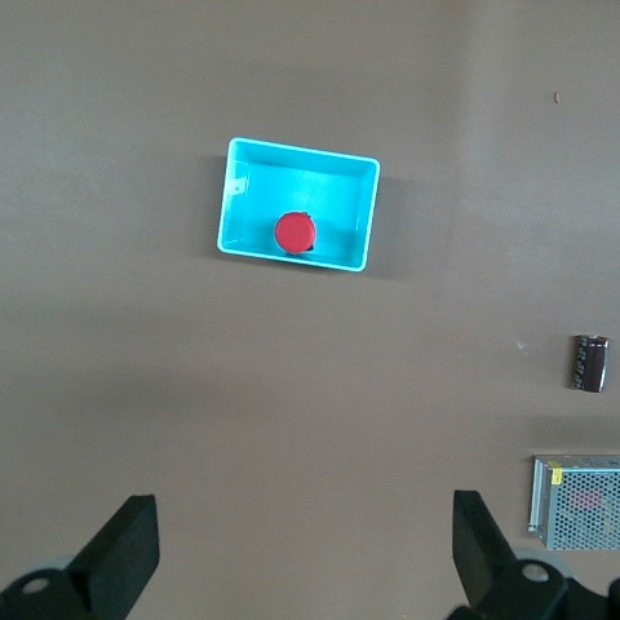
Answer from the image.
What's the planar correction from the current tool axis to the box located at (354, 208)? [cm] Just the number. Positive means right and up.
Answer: [2.6, 14.5]
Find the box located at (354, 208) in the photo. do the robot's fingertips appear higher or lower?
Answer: lower
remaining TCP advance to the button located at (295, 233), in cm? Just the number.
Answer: 31.4
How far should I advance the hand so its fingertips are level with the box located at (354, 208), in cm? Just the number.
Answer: 39.5
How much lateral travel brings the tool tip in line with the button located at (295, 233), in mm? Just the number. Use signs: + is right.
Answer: -32
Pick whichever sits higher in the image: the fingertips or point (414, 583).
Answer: the fingertips
